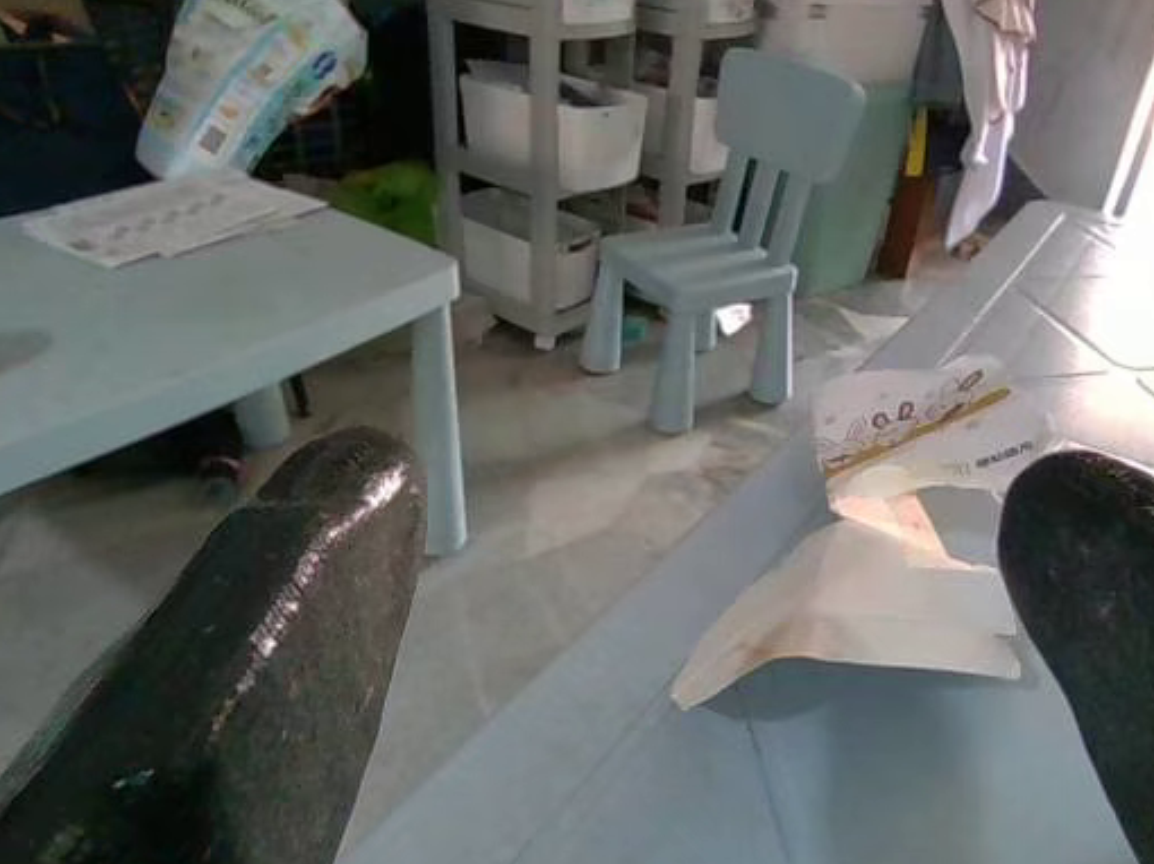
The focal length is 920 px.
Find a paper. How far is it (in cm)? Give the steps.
Pixel: (170, 218)
Opposite edges: (52, 246), (283, 190)
Apparent size = √((283 − 52)² + (246 − 190)²) = 238 px
Real size ≈ 29.6 cm
Distance from the camera = focal length × real size / apparent size = 920 × 29.6 / 238 = 114.4 cm
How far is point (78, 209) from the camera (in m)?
1.16
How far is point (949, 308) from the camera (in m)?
0.47
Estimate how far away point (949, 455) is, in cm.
25.3
